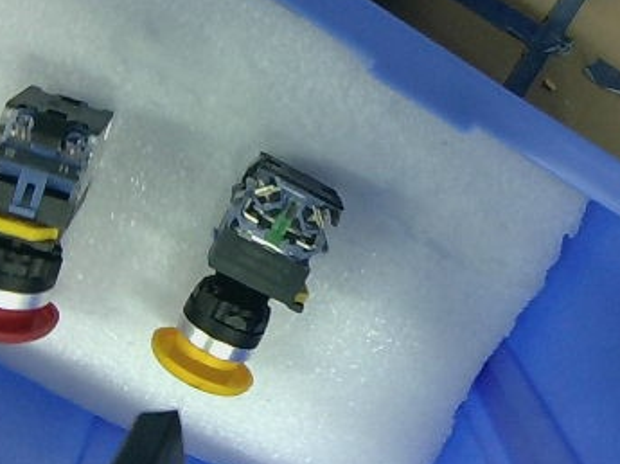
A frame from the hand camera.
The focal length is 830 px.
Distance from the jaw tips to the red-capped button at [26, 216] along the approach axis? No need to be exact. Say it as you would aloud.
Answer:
Ten centimetres
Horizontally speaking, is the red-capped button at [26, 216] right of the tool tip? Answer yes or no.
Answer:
No
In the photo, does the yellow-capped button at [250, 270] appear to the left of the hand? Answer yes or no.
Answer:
Yes
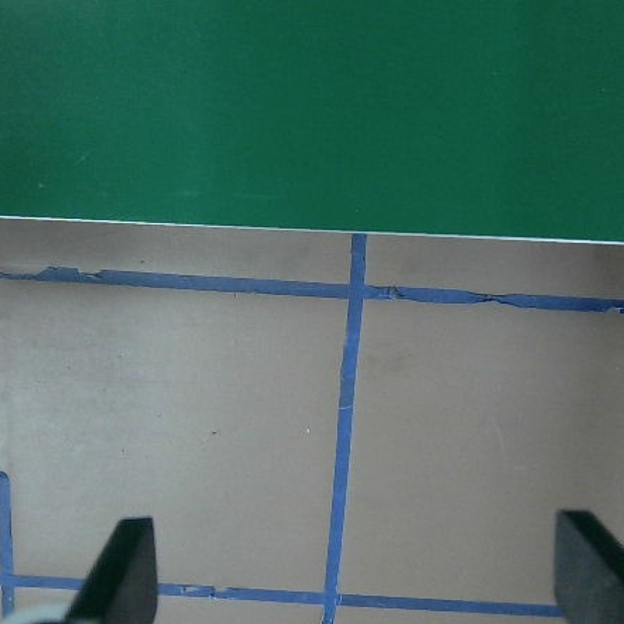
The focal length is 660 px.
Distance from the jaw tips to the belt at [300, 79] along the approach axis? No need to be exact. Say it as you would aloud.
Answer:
Twenty-one centimetres
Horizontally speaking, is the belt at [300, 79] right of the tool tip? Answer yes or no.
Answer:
No
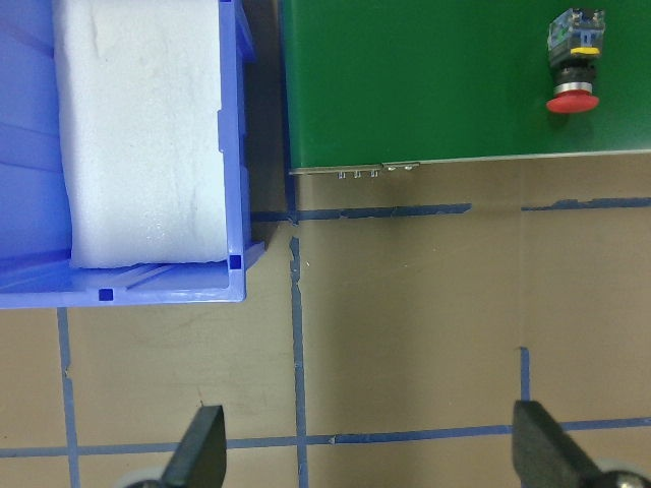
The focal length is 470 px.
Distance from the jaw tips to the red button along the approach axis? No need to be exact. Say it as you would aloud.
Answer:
Twenty-four centimetres
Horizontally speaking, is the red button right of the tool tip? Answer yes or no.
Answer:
Yes
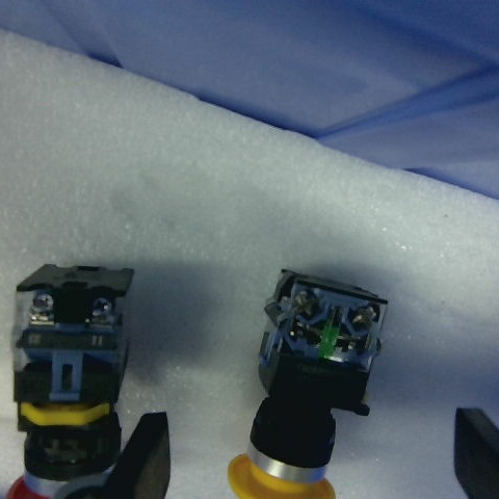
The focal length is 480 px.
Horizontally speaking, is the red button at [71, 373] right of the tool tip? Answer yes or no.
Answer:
No
